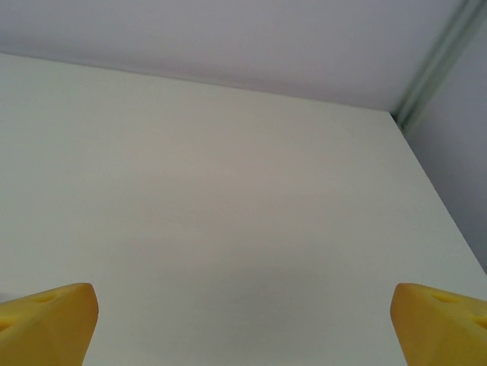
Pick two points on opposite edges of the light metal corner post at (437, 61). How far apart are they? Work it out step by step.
Physical size ≈ 4.4 cm
Endpoints: (428, 55), (450, 70)
Apparent size = √((450 - 428)² + (70 - 55)²) = 27 px
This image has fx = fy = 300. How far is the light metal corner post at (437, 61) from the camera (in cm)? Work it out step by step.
Depth = focal length × physical size / apparent size = 300 × 4.4 / 27 = 48.9 cm
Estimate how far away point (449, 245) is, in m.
0.350
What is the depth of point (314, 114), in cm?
49.9
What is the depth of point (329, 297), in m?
0.278
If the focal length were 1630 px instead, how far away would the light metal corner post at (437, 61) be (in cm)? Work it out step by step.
Depth = focal length × physical size / apparent size = 1630 × 4.4 / 27 = 265.6 cm
